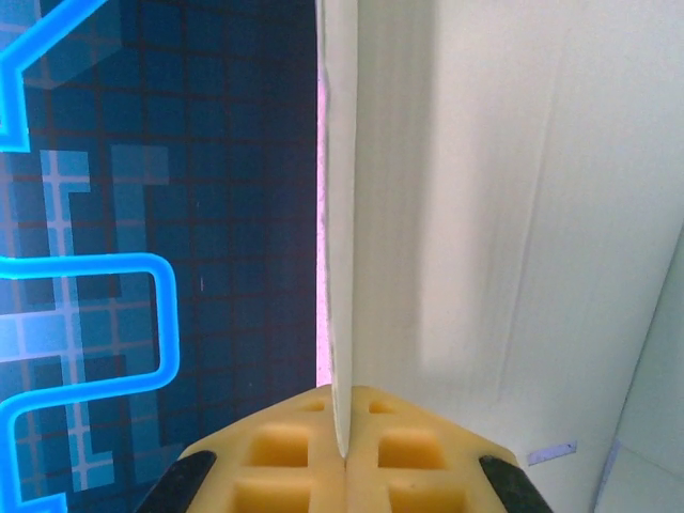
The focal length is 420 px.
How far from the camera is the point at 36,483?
0.37 m

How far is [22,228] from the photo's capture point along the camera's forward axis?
1.103 ft

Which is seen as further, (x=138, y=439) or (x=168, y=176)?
(x=138, y=439)

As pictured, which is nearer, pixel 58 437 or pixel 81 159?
pixel 81 159

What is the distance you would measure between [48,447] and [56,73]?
0.32 metres

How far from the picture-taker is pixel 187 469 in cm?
6.2

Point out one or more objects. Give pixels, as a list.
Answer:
- sheet (339, 214)

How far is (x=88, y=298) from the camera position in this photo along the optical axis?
363mm

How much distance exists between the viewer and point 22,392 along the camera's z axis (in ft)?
1.16

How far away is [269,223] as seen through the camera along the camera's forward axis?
1.366ft

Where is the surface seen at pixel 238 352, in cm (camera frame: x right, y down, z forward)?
(-10.5, 9.8, 42.4)

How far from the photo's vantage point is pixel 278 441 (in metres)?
0.07

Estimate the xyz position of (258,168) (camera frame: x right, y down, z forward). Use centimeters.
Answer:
(-8.1, -8.5, 40.4)

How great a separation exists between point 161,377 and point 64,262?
137 mm

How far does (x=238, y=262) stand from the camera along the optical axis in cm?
41.0

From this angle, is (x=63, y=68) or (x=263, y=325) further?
(x=263, y=325)

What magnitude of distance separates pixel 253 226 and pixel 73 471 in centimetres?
28.1

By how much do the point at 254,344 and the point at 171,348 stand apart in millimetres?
80
